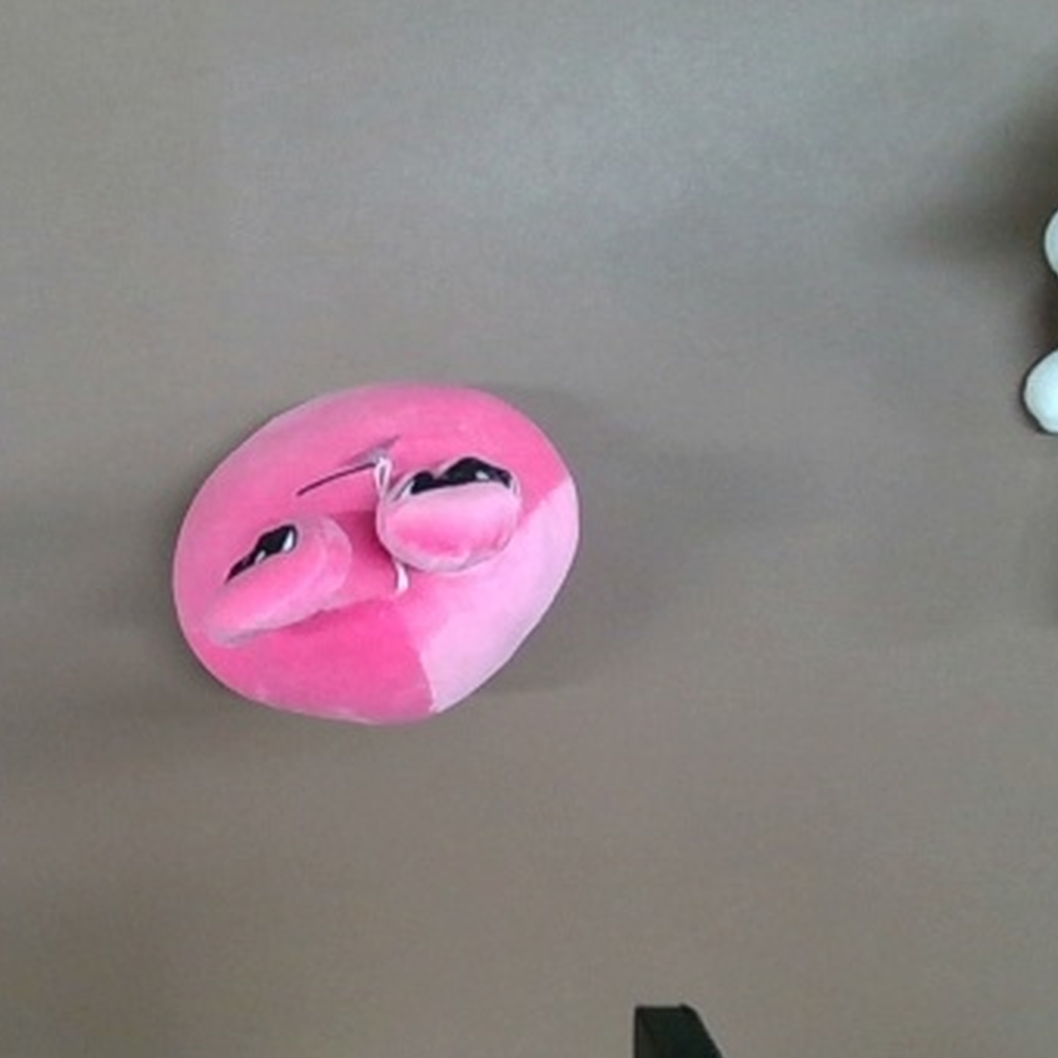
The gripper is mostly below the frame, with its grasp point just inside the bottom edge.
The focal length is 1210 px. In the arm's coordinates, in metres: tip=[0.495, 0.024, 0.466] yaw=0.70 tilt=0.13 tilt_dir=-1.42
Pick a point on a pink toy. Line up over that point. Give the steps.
Pink toy: at (378, 549)
Where the gripper would land: (382, 563)
Offset right in the image ≈ -0.002 m
Offset up in the image ≈ 0.006 m
Image right, in the arm's axes = (cos(yaw), sin(yaw)) = (cos(0.70), sin(0.70)) = (0.765, 0.644)
Image up, in the arm's axes = (-sin(yaw), cos(yaw)) = (-0.644, 0.765)
Move = offset right × image right + offset up × image up = -0.002 × (0.765, 0.644) + 0.006 × (-0.644, 0.765) = (-0.005, 0.003) m
New position = tip + move = (0.495, 0.024) + (-0.005, 0.003) = (0.490, 0.027) m
Distance to move = √((-0.005)² + 0.003²) = 0.006 m
Already lined up (within 0.02 m)? 0.006 < 0.02, so yes
